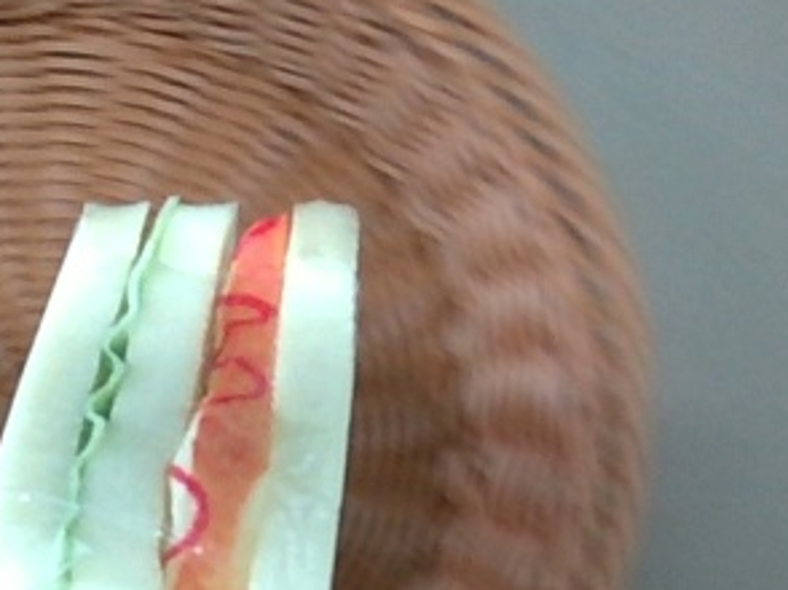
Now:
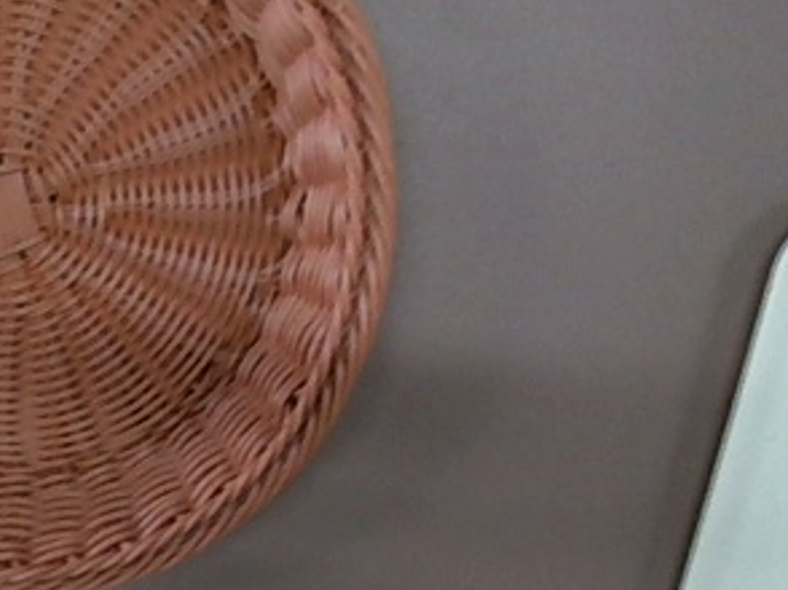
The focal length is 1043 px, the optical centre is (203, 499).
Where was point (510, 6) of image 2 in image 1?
[781, 226]
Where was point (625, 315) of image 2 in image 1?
out of view
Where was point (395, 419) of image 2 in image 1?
out of view
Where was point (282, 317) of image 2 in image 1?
out of view
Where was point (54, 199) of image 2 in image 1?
hidden
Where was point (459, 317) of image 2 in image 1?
out of view
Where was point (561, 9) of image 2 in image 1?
out of view
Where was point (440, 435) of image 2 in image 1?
out of view
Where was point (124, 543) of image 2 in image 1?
out of view
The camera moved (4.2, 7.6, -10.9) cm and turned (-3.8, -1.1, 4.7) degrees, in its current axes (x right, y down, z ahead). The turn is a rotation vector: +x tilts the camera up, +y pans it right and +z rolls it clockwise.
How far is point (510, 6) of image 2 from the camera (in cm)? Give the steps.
Same point in image 1: (781, 226)
Lens distortion: small
Without the rotation = (781, 226) rotated by (3.8, 1.1, -4.7) degrees = (792, 98)
Shift in x = 792 - 510 = 282 px
Pixels from centre = 792 - 203 = 589 px
Depth = (focal length * move right - pixels from centre * move ahead) / shift = (1043 * 4.2 - 589 * (-10.9)) / 282 = (4380.6 - (-6420.1)) / 282 = 10800.7 / 282 = 38.3 cm
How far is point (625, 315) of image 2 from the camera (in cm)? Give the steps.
Same point in image 1: out of view, so can't triangulate
Depth by eye: about 41.2 cm
